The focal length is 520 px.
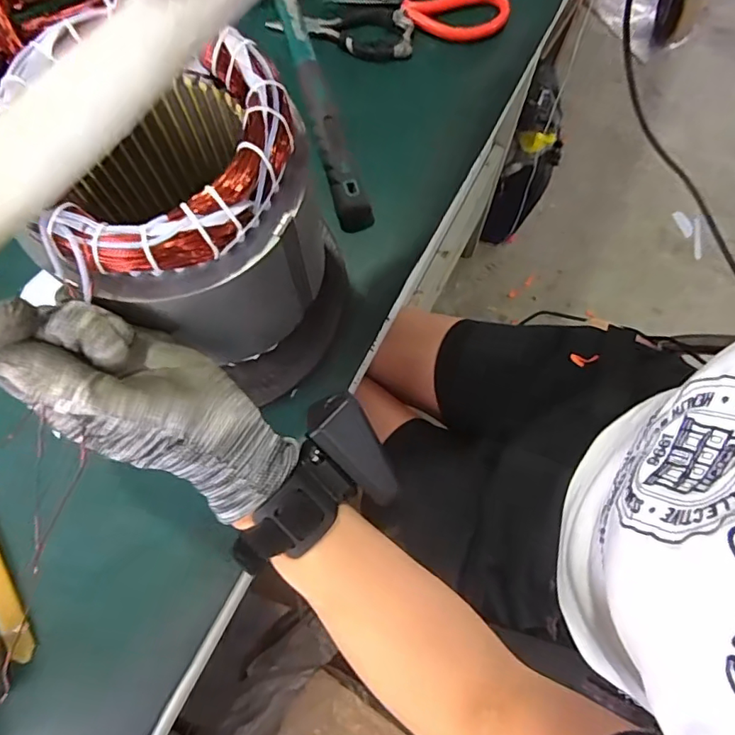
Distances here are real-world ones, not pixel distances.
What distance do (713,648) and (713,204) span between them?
133.3 centimetres

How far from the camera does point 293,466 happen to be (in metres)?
0.280

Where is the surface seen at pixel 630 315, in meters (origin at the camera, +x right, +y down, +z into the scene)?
(0.590, -0.114, 1.157)

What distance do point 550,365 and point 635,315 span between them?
72.4cm

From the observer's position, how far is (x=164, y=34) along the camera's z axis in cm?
20.9

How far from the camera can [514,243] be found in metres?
1.210

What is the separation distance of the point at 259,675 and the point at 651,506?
89.4 cm

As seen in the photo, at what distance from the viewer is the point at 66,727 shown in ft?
1.091

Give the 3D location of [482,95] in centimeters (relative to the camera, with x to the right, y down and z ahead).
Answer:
(10.2, -23.9, 47.2)

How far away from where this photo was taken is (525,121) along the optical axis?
907 millimetres

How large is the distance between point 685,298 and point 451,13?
3.142ft

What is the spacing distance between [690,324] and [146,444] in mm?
1225

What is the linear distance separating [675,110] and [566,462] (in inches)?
48.09

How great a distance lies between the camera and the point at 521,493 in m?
0.462

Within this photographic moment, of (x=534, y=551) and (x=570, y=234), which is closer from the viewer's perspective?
(x=534, y=551)

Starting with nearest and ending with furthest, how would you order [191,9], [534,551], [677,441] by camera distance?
[191,9], [677,441], [534,551]

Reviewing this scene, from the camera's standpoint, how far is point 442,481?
1.604 ft

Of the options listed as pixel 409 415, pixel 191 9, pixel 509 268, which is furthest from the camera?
pixel 509 268

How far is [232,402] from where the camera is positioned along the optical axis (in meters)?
0.273

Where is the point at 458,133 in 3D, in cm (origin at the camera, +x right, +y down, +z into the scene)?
(7.9, -20.0, 45.7)

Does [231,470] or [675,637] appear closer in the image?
[675,637]

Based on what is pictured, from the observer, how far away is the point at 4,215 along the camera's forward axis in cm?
22.0

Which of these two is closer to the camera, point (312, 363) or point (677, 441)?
point (677, 441)
